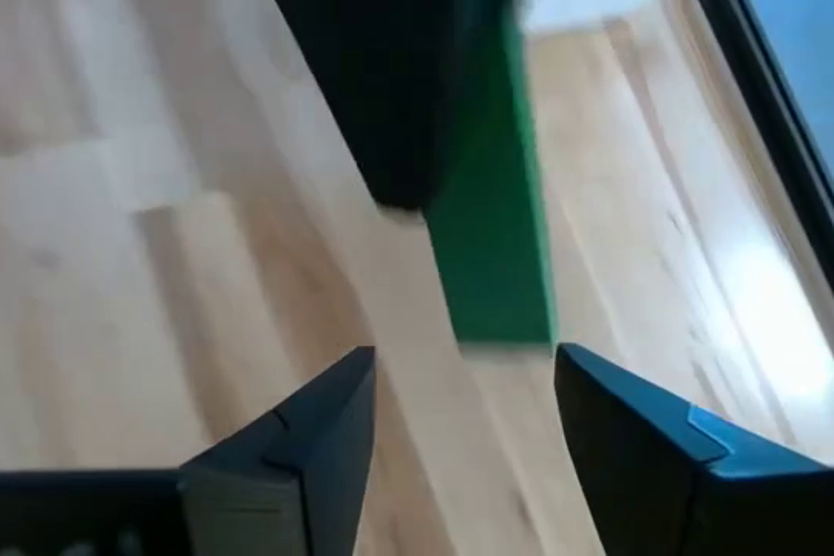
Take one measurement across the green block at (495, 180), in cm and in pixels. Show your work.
Physical span ≈ 2.0 cm
Opposite edges: (442, 188), (538, 175)
Span in the image = √((538 − 442)² + (188 − 175)²) = 97 px
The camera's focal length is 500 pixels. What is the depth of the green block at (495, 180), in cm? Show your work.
Depth = focal length × physical span ÷ span in the image = 500 × 2.0 ÷ 97 = 10.3 cm
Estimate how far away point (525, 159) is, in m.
0.100
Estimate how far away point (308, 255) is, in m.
0.254
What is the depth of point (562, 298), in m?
0.291
